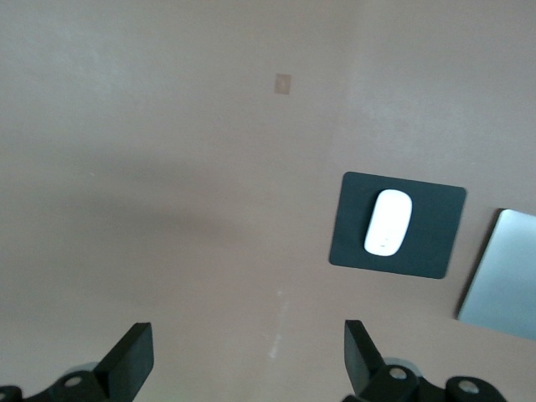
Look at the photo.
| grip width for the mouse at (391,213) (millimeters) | 60 |
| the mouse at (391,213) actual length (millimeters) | 111 |
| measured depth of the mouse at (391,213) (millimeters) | 520 |
